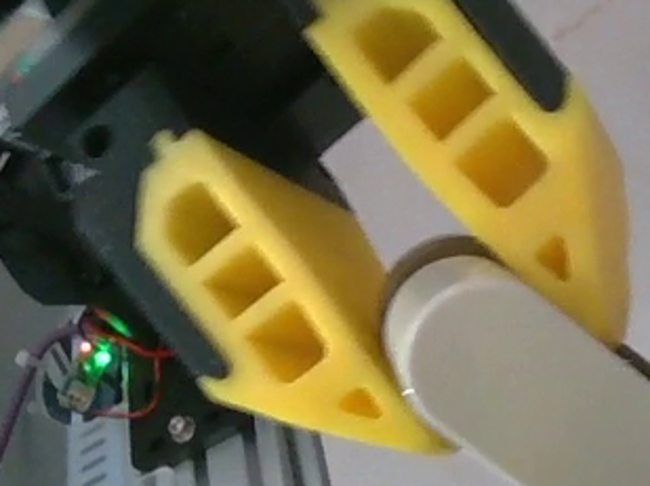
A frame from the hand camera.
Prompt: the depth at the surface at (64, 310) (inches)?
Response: 21.3 in

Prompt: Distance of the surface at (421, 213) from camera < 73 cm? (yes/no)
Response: Yes

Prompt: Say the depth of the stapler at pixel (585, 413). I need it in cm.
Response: 10.7 cm

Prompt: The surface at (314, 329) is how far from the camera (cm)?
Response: 13.4 cm

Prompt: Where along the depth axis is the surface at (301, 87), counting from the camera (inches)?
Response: 6.7 in

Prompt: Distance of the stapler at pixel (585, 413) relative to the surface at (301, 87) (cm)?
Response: 9.1 cm

